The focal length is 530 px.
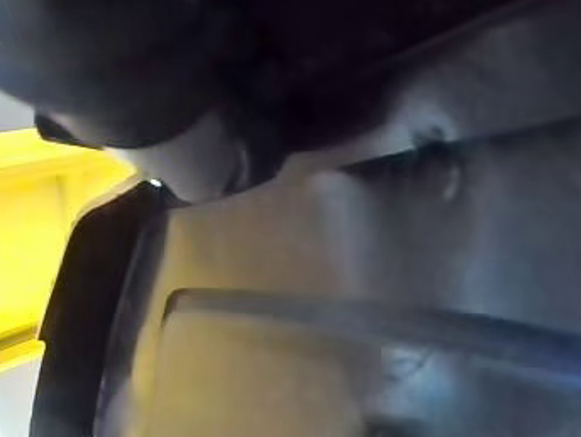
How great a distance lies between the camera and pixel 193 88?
3.19 inches

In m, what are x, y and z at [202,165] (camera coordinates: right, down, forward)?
(-0.015, -0.009, 0.094)

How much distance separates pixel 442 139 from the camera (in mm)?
84

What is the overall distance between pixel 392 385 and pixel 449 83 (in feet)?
0.17

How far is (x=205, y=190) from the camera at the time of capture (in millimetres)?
99

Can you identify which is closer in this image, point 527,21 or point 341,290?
point 527,21

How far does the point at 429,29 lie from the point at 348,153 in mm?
27

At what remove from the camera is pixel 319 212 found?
10.4cm

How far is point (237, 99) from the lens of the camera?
0.292ft

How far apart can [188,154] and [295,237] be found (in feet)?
0.09

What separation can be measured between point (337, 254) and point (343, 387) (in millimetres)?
24

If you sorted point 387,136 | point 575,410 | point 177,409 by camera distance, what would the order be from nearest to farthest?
point 575,410 → point 387,136 → point 177,409

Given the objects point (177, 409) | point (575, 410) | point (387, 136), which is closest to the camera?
point (575, 410)

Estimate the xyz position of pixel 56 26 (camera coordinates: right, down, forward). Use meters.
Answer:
(-0.027, -0.023, 0.066)

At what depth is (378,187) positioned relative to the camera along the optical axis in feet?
0.31

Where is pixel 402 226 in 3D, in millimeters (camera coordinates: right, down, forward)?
(19, 1, 91)

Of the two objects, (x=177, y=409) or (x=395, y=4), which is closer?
(x=395, y=4)

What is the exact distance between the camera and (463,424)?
0.08 m

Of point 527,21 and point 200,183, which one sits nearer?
point 527,21

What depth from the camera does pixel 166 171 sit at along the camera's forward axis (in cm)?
9.5

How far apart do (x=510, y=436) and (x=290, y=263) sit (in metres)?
0.05

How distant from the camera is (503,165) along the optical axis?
7.6 centimetres
